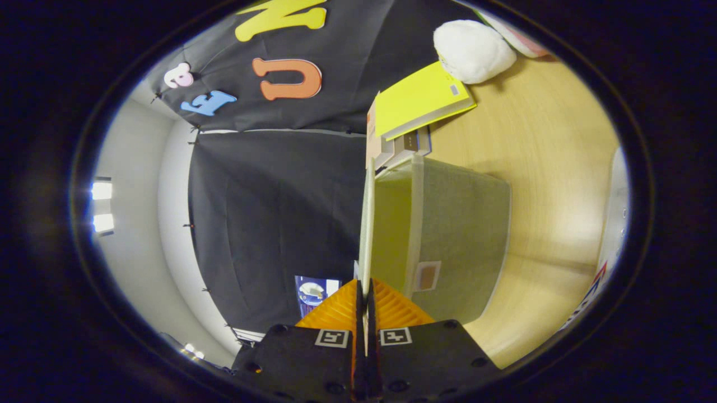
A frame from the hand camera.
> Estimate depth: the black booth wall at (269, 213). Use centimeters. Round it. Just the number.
99
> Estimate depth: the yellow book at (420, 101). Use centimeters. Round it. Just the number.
31
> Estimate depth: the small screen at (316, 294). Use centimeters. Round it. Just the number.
97
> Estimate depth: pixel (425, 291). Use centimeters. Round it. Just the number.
15
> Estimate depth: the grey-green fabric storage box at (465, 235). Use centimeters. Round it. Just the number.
16
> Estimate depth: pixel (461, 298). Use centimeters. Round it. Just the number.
17
